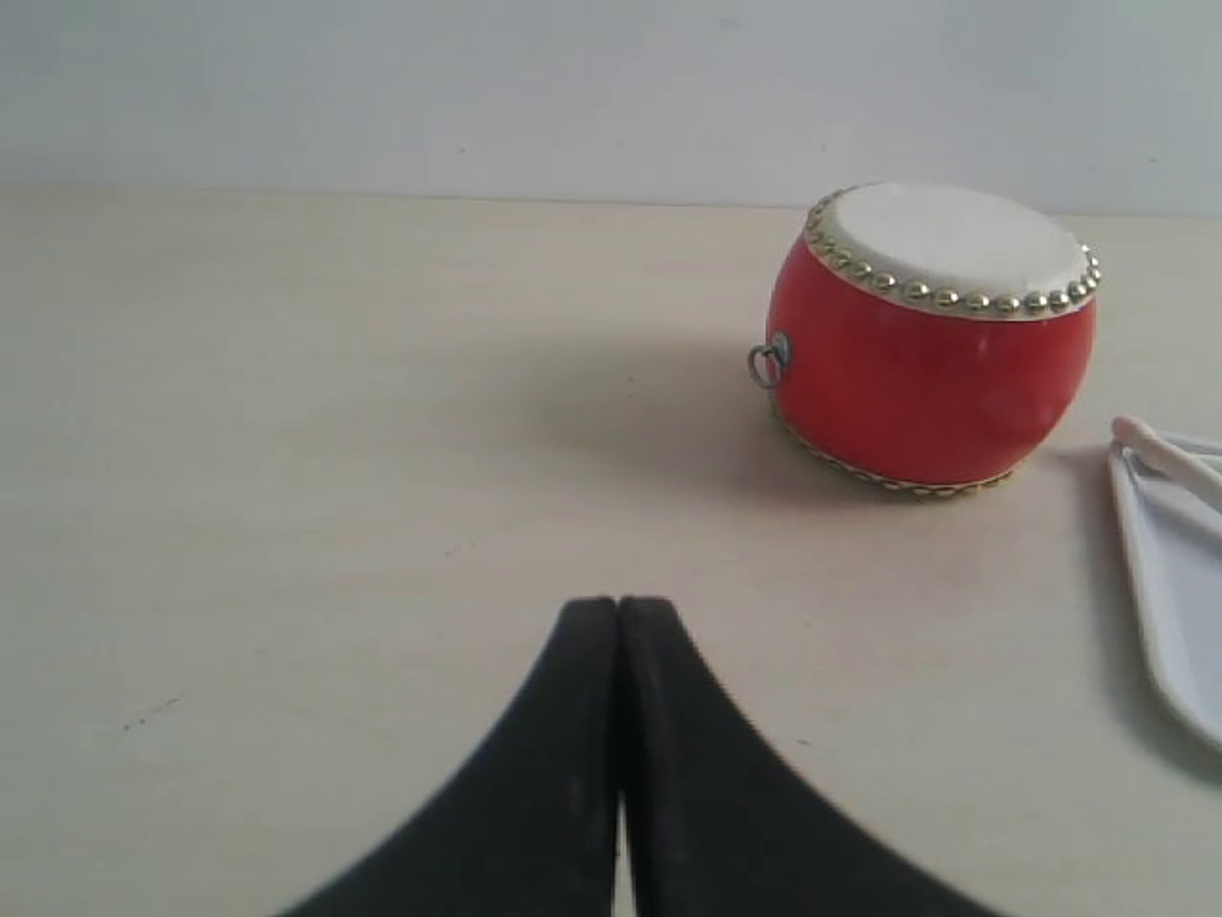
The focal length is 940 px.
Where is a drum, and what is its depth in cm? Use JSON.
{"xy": [923, 358], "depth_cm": 37.3}
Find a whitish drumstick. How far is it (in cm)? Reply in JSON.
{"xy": [1186, 469], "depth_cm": 42.1}
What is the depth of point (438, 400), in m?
0.459
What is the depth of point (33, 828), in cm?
27.3
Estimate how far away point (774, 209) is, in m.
0.677
